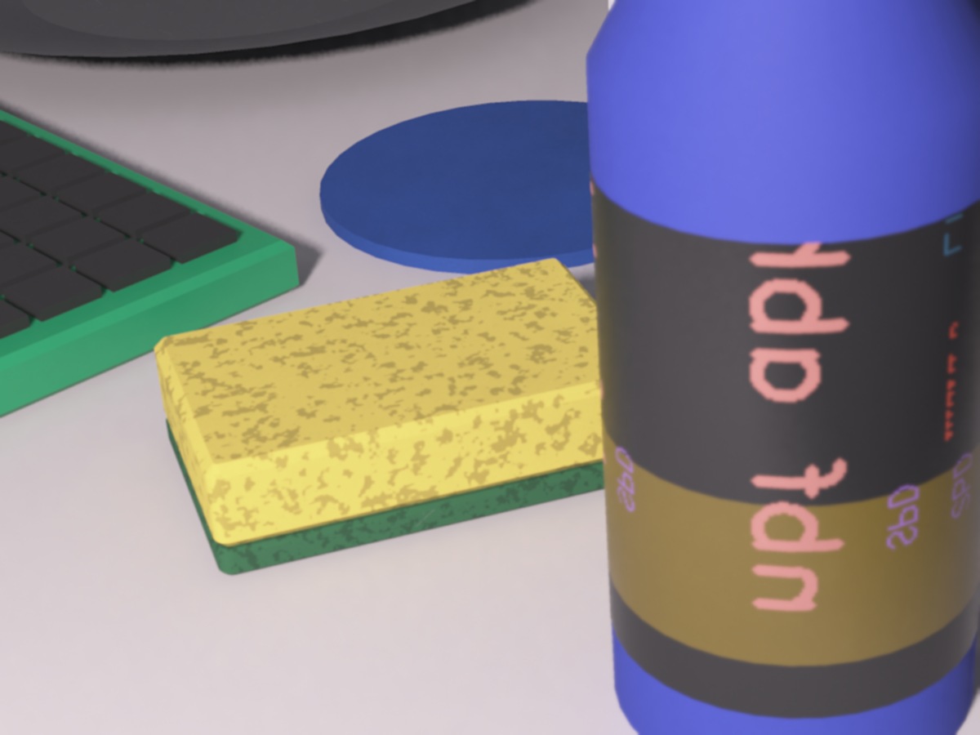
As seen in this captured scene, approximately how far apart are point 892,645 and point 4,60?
424 mm

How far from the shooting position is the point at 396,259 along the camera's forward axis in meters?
0.512

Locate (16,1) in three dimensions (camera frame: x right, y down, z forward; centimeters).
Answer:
(-15.7, -12.2, 69.7)

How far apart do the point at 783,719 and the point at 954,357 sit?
6.5cm

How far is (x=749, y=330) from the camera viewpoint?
29.5cm

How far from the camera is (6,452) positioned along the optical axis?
17.53 inches

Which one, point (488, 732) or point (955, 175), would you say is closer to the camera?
point (955, 175)

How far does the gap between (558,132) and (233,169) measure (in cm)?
8.9

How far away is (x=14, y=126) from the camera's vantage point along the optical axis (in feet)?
1.876

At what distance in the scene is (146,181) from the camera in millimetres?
532

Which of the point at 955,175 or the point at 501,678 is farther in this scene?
the point at 501,678

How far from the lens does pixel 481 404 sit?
0.401m

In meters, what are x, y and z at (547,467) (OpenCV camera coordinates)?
(0.011, 0.020, 0.409)

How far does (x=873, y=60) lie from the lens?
0.280m

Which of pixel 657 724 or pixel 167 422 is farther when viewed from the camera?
pixel 167 422

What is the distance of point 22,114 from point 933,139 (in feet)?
1.281

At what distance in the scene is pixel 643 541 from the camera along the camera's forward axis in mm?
327
